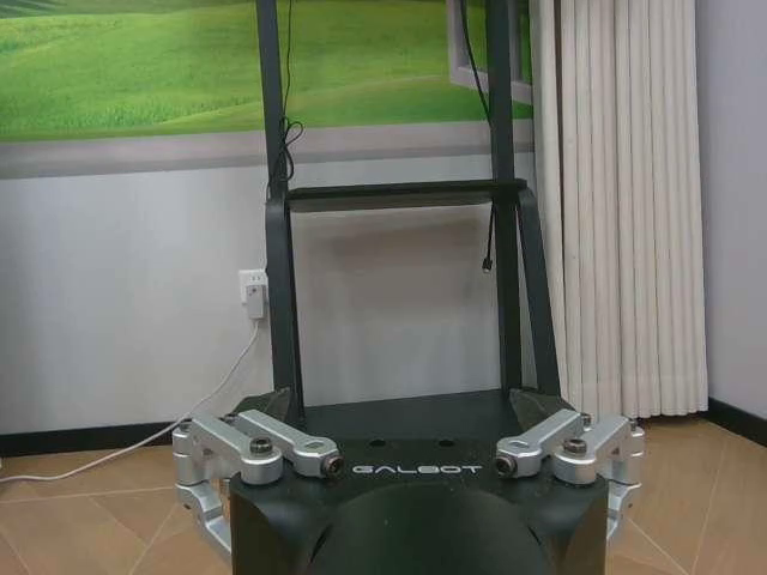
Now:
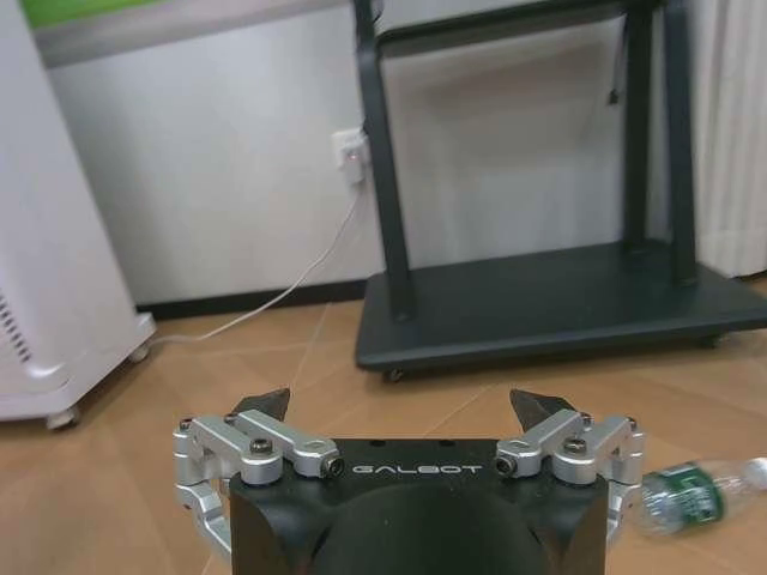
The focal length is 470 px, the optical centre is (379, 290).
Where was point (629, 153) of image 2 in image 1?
[501, 311]
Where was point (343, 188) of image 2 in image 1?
[244, 322]
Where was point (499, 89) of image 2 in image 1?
[392, 248]
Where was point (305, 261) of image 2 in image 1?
[194, 395]
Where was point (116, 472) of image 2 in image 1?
out of view
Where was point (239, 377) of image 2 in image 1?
[94, 525]
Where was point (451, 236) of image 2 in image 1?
[345, 376]
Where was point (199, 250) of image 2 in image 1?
[77, 377]
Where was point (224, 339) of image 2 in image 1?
[86, 479]
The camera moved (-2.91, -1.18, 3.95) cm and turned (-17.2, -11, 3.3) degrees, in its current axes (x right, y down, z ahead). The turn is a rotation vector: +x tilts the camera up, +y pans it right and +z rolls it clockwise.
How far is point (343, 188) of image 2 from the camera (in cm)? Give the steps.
Same point in image 1: (244, 322)
Lens distortion: small
With the camera's turn undone = (244, 322) rotated by (17.2, 11, -3.3) degrees = (334, 185)
Disparity in x = 334 - 343 = -9 px, too small to triangulate
Depth by eye ≈ 116.1 cm
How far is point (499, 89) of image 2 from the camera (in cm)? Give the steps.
Same point in image 1: (392, 248)
Lens distortion: small
With the camera's turn undone = (392, 248) rotated by (17.2, 11, -3.3) degrees = (482, 90)
Disparity in x = 482 - 499 = -17 px
Pixels from centre = 482 - 379 = 103 px
Depth = (focal length · move right - pixels from centre · move ahead) / disparity = (470 · (-2.91) - 103 · 3.95) / (-17) = (-1367.7 - 406.85) / (-17) = -1774.55 / (-17) = 104.4 cm
